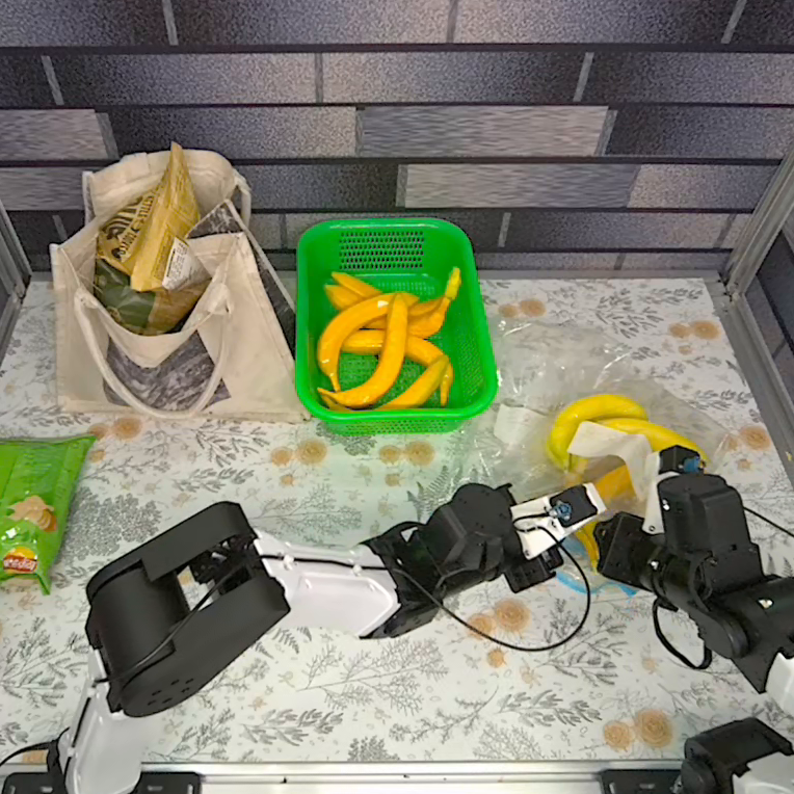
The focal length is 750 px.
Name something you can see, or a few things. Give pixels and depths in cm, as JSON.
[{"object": "beige canvas tote bag", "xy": [229, 353], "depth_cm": 92.0}, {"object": "green plastic basket", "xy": [405, 257], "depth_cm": 121.5}, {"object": "snack packets in tote", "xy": [137, 235], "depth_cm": 95.2}, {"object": "green chips bag", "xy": [7, 507], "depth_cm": 90.4}]
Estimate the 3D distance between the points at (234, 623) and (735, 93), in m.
0.964
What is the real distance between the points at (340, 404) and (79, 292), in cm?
38.9
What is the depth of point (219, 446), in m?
1.033
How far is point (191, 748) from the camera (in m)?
0.797
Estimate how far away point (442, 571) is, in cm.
67.7
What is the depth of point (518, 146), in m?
1.098
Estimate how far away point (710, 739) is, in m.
0.683
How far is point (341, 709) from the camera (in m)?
0.820
